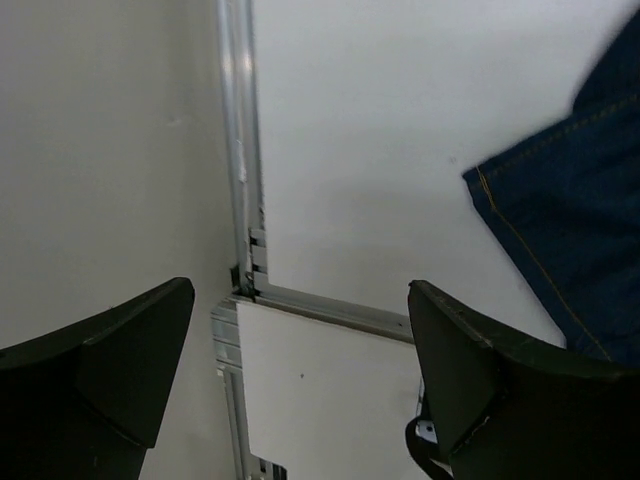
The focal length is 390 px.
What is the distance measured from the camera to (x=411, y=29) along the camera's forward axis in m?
0.252

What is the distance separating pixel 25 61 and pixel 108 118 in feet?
0.191

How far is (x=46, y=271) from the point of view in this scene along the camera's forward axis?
0.248 meters

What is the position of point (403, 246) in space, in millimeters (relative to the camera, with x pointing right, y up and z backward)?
(72, -2, -310)

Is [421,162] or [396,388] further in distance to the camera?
[396,388]

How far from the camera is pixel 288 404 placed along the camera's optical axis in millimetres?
428

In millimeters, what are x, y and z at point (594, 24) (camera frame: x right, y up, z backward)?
(155, 121, -214)

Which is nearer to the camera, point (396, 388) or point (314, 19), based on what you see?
point (314, 19)

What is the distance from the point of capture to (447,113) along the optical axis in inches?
10.29

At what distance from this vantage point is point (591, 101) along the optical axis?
222 millimetres

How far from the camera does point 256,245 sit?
397mm

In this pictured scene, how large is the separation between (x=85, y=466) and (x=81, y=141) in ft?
0.755

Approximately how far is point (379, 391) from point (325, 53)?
294mm

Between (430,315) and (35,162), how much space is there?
0.785ft

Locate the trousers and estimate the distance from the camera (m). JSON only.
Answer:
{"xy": [570, 230], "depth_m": 0.247}

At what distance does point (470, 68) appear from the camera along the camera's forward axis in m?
0.246

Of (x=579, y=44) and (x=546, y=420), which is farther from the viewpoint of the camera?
(x=579, y=44)

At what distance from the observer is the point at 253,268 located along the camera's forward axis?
1.347 feet
